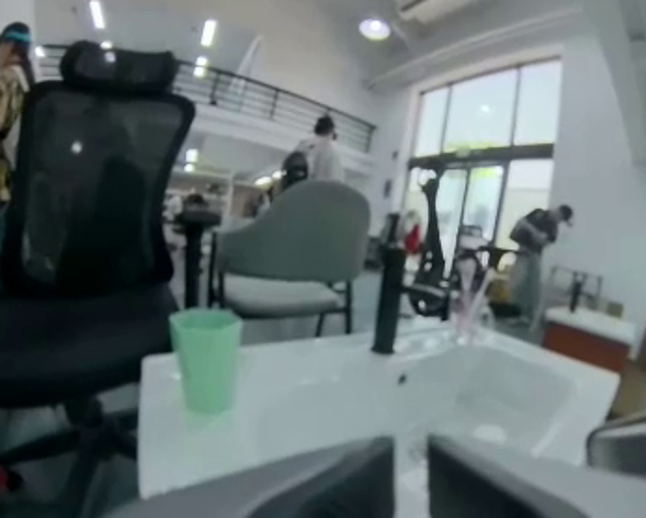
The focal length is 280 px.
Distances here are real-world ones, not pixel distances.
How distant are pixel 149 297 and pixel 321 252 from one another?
445 millimetres

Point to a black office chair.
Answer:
[90, 252]

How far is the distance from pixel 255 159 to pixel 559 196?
205.82 inches

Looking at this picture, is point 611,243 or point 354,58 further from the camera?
point 354,58

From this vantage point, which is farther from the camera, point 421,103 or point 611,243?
point 421,103

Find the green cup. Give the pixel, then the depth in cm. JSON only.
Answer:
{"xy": [203, 360], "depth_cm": 25.5}

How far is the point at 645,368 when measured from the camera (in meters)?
1.710

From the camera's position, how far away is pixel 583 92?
271.4 cm

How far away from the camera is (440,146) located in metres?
5.355

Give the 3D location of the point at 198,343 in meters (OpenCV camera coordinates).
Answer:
(-0.116, 0.073, 0.251)

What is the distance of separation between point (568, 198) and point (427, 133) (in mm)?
3535

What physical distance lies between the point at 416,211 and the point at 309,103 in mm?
3184

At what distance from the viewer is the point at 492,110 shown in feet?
14.301

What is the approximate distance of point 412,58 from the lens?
5.365m

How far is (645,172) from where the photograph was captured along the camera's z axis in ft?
6.634

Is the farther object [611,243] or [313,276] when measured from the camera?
[611,243]

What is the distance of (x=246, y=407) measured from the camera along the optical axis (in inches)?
10.99

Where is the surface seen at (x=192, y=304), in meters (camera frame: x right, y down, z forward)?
(-0.312, 0.101, 0.670)

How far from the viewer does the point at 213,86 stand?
4.889 metres
